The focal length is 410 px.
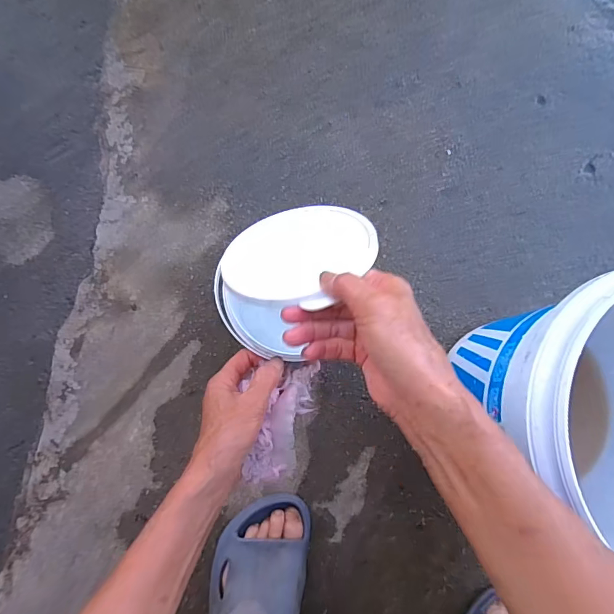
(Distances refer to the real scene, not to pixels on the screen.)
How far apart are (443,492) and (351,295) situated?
137 millimetres

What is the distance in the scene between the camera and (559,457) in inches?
11.33

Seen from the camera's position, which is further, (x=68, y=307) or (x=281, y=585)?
(x=68, y=307)

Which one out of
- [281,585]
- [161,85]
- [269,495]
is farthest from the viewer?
[161,85]

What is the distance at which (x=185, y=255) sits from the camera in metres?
0.547

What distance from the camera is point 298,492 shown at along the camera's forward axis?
0.515 metres

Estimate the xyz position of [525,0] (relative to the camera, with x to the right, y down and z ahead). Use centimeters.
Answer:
(34.4, -48.4, 63.9)

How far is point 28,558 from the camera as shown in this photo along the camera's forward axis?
1.551 feet

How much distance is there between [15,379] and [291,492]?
371 millimetres

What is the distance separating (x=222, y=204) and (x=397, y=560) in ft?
1.700

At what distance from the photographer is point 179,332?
53.3 cm

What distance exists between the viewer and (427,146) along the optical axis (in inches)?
23.60

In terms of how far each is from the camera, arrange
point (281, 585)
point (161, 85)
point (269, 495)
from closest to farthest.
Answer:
point (281, 585) < point (269, 495) < point (161, 85)

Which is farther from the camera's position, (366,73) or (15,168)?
(366,73)

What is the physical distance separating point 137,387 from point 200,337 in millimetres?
99

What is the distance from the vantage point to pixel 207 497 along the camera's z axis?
1.102 feet

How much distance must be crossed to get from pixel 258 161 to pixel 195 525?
452 millimetres

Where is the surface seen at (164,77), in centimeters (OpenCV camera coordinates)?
(-20.5, -33.0, 57.9)

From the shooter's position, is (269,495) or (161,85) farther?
(161,85)

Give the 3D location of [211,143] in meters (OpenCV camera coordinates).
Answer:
(-0.135, -0.232, 0.572)

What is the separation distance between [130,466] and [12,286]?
27.7cm

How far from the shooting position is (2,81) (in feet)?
1.803

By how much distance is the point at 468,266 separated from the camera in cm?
58.0
